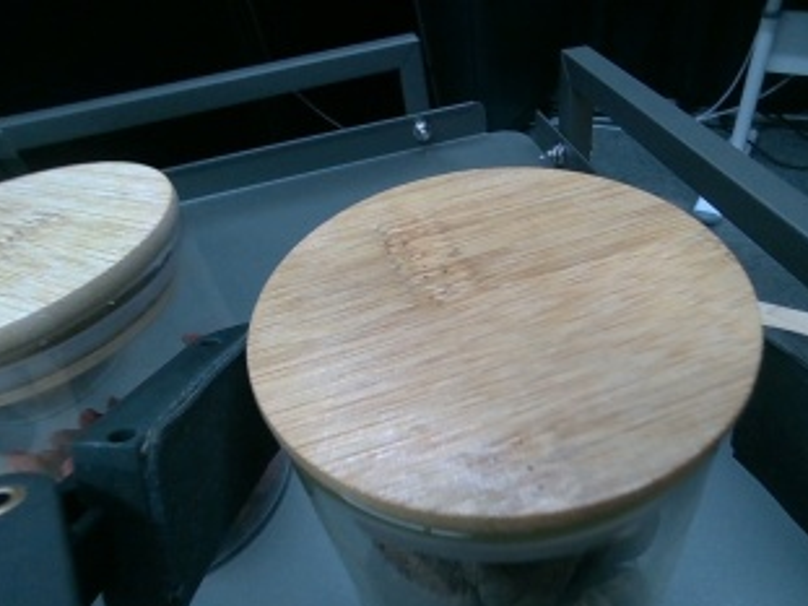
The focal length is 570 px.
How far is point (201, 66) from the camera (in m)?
1.240
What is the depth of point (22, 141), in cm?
25.7
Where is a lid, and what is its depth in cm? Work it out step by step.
Location: (505, 339)
Opposite edges: (250, 352), (759, 352)
Apparent span = 759 - 250 = 509 px
True span ≈ 6.2 cm
Distance from the camera = focal length × true span / apparent span = 570 × 6.2 / 509 = 6.9 cm
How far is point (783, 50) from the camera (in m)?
1.411
